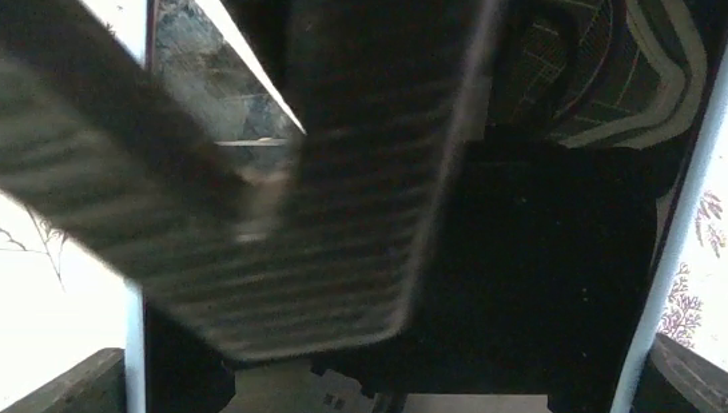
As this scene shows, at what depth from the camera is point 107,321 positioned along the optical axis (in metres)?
0.18

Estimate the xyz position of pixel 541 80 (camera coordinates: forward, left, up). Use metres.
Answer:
(0.068, -0.022, 0.015)

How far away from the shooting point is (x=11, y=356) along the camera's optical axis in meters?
0.18

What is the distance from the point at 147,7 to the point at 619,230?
6.3 centimetres

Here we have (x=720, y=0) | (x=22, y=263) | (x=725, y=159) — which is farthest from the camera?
(x=725, y=159)

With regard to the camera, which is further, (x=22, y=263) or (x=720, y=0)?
(x=22, y=263)

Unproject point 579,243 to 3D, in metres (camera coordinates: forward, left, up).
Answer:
(0.074, -0.028, -0.005)

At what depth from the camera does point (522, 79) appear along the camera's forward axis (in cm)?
6.8

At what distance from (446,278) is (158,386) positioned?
4.2 centimetres

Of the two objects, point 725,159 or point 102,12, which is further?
point 725,159

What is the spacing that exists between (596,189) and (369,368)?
0.126 feet

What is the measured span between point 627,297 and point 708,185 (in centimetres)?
20.8

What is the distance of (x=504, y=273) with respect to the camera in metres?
0.08

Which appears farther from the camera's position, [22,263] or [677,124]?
[22,263]

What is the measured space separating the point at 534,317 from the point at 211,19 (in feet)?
0.18

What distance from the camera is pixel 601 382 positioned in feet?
0.26

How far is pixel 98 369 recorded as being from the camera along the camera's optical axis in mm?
76

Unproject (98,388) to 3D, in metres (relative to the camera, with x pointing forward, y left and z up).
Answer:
(0.074, 0.034, -0.023)

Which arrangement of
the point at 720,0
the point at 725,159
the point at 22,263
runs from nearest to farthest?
the point at 720,0 → the point at 22,263 → the point at 725,159

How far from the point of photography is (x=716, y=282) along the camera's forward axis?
0.25 m

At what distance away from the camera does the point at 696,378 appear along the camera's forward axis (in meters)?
0.07

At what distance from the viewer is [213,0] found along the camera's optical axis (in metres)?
0.07
